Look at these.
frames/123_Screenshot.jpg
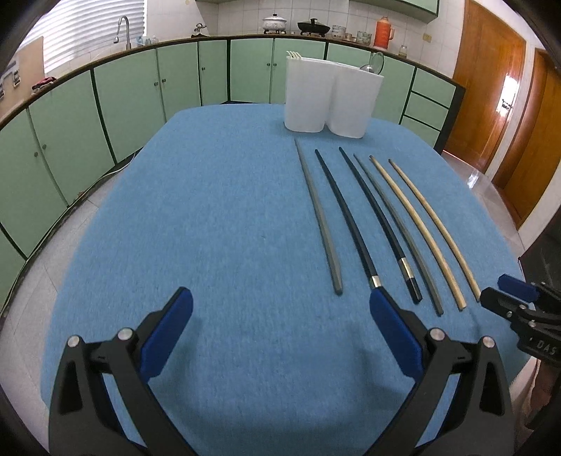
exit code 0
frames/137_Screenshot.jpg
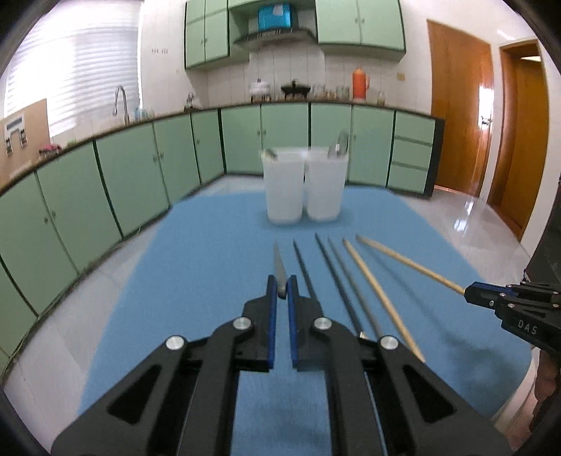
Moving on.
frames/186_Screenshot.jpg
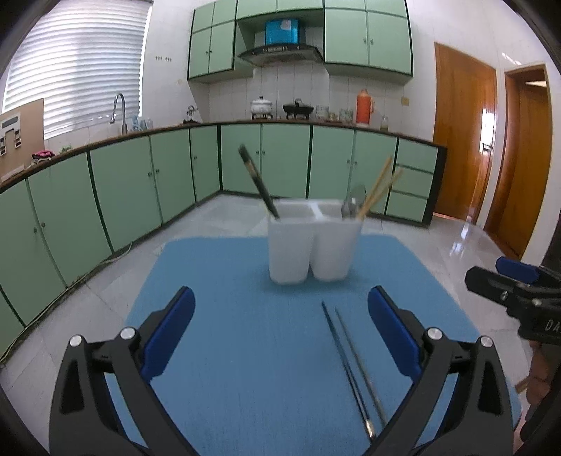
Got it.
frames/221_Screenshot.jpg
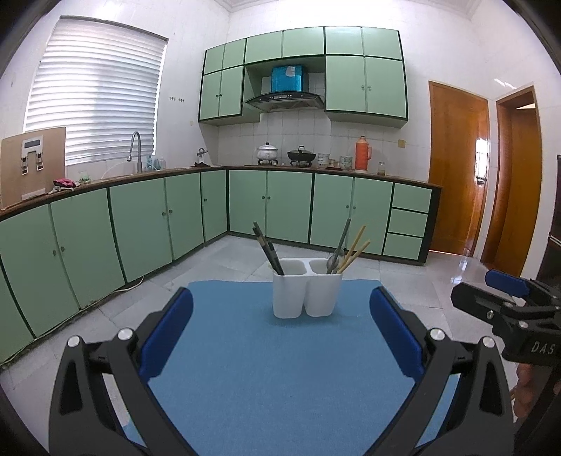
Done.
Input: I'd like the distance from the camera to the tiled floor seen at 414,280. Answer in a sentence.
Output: Relative to the camera, the tiled floor seen at 414,280 sits at a depth of 60.7 in.
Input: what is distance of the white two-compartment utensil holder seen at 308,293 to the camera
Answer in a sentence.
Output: Relative to the camera, the white two-compartment utensil holder seen at 308,293 sits at a depth of 17.9 in.
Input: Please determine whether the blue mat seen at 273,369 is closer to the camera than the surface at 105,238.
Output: yes
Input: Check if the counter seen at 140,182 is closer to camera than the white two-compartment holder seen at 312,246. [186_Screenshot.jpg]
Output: no
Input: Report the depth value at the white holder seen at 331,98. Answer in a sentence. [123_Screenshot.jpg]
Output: The camera's distance to the white holder seen at 331,98 comes out to 11.3 in.
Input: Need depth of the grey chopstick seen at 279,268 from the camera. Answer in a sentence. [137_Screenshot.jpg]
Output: From the lens, the grey chopstick seen at 279,268 is about 5.7 in away.
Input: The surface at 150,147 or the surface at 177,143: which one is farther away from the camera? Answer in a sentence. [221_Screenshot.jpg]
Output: Ranking the surface at 150,147 and the surface at 177,143 by depth, the farther comes out as the surface at 177,143.
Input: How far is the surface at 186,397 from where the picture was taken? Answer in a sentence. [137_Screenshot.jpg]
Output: The camera's distance to the surface at 186,397 comes out to 1.8 in.
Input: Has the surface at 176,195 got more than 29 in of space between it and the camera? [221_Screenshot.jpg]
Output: yes
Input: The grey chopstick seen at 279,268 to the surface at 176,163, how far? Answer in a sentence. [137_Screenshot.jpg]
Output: The real-world distance between the grey chopstick seen at 279,268 and the surface at 176,163 is approximately 68.6 in.
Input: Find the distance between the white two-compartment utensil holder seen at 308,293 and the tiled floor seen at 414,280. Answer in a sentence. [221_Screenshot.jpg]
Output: The actual distance between the white two-compartment utensil holder seen at 308,293 and the tiled floor seen at 414,280 is close to 60.9 in.
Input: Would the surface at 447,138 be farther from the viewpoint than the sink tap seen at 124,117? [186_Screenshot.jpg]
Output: yes
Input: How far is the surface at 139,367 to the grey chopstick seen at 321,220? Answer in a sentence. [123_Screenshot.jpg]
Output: distance from the surface at 139,367 to the grey chopstick seen at 321,220 is roughly 6.8 in
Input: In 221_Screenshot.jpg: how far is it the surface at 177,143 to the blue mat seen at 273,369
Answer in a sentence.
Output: The surface at 177,143 and the blue mat seen at 273,369 are 95.7 in apart.
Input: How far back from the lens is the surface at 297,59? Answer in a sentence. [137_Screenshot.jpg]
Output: The surface at 297,59 sits 71.9 in from the camera.
